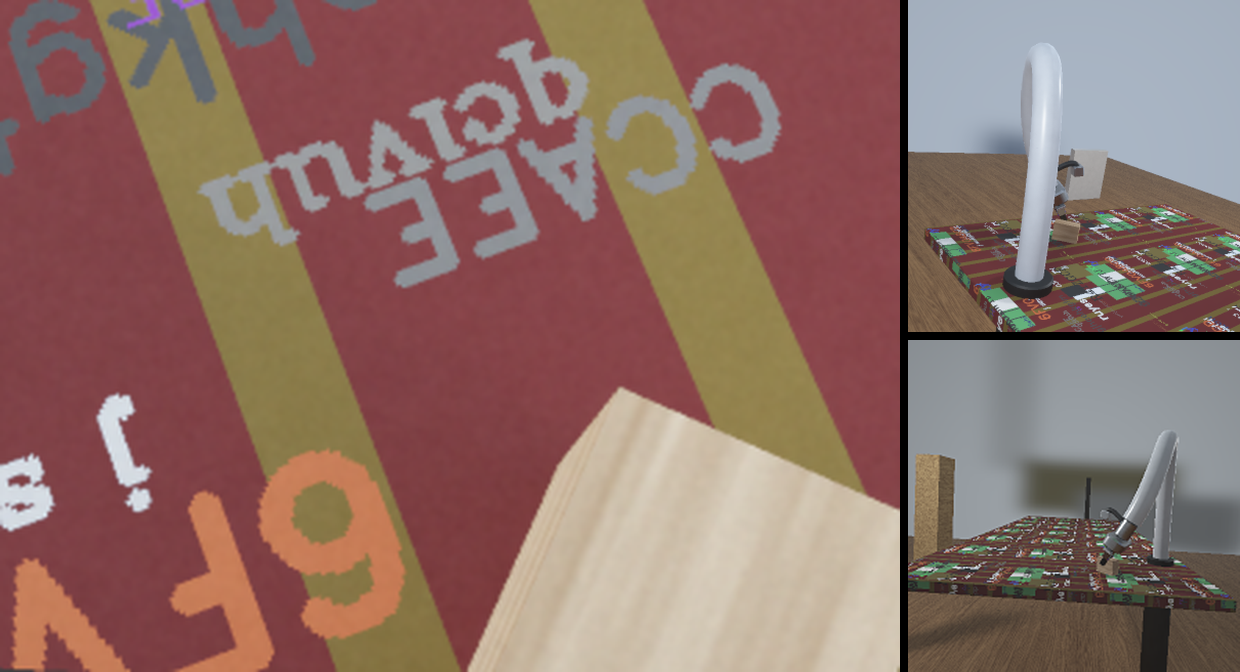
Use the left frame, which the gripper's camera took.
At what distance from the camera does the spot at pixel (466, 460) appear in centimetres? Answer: about 15.6 centimetres
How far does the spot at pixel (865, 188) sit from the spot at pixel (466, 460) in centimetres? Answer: about 5.4 centimetres
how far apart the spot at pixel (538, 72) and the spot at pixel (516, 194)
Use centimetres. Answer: about 1.5 centimetres
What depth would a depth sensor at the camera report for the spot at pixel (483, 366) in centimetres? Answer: about 15.8 centimetres
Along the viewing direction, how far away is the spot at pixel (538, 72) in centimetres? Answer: about 16.6 centimetres
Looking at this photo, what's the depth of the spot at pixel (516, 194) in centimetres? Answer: about 16.3 centimetres
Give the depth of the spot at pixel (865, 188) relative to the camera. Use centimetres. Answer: about 16.5 centimetres
